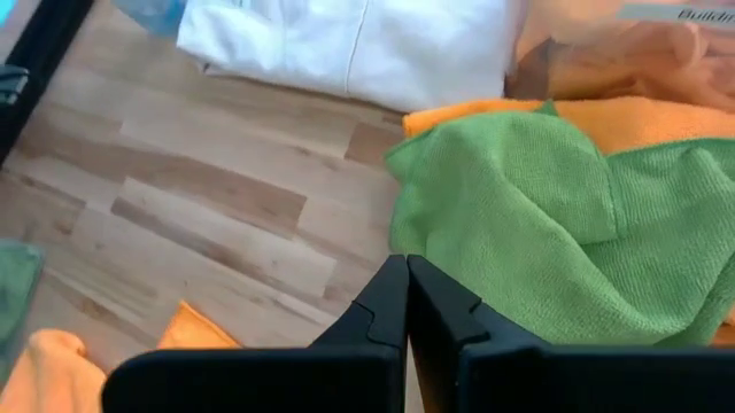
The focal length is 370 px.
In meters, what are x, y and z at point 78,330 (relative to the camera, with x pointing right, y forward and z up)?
(-0.309, 0.384, -0.128)

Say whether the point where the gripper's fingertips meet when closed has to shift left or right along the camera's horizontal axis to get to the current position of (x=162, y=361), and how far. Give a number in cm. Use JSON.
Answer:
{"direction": "left", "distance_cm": 3.0}

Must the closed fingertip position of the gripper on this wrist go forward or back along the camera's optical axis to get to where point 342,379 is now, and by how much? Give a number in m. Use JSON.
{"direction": "back", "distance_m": 0.074}

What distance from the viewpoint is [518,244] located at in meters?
0.218

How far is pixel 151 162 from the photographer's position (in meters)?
0.418

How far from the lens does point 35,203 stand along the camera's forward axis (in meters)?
0.456

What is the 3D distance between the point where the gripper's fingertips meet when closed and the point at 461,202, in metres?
0.138

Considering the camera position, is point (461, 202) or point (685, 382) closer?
point (685, 382)

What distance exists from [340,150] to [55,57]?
1.556 ft

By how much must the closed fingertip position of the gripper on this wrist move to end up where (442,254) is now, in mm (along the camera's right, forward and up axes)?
(35, 142, -12)

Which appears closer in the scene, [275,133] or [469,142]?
[469,142]

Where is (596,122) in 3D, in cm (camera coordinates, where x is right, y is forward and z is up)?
(14.9, 24.9, 5.8)

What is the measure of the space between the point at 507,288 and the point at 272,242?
0.215 meters

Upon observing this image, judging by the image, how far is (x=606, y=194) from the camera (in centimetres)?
21.2

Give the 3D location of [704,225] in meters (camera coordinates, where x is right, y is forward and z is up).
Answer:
(0.177, 0.198, -0.009)

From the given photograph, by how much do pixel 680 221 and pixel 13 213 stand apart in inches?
26.61

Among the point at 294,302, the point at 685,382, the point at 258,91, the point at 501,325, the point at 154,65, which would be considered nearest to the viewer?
the point at 685,382

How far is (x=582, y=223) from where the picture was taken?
0.710 ft

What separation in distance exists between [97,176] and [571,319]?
0.507 m

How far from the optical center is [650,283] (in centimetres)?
20.0

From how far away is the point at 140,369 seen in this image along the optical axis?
35mm

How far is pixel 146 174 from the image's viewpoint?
16.33 inches

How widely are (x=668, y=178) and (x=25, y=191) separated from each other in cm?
66.9

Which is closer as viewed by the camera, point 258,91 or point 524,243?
point 524,243

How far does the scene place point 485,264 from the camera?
0.733ft

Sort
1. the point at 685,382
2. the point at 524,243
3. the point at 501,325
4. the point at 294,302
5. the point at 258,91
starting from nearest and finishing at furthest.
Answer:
the point at 685,382, the point at 501,325, the point at 524,243, the point at 294,302, the point at 258,91

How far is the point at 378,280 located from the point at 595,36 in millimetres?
230
